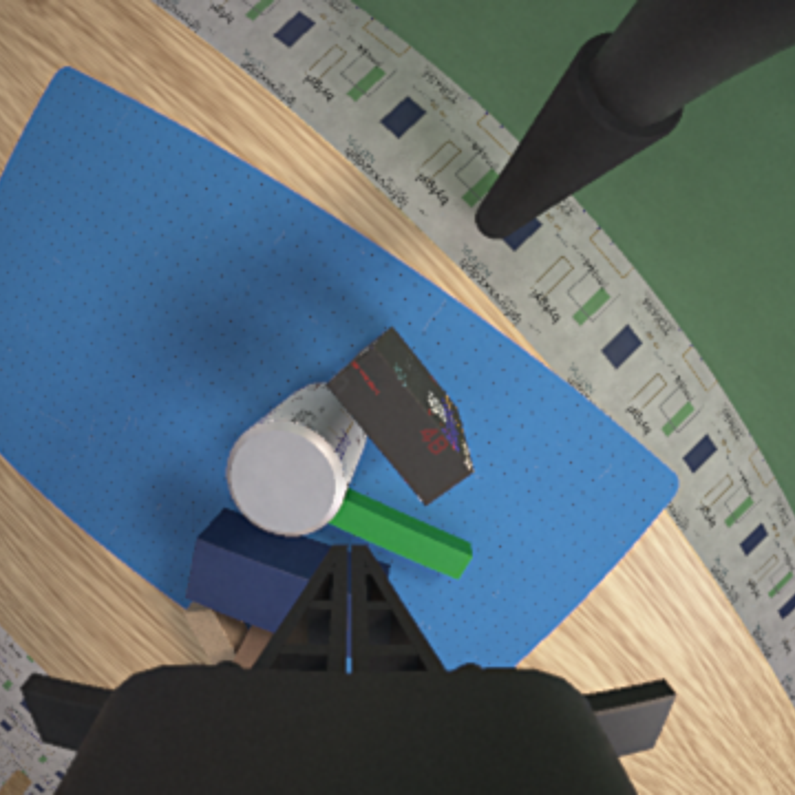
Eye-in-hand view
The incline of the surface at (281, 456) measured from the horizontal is 0°.
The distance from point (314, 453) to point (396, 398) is 56 mm.
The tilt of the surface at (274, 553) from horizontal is 90°.
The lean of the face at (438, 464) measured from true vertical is 90°.
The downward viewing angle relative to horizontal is 78°.
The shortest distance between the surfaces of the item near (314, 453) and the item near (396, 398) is 24 mm.
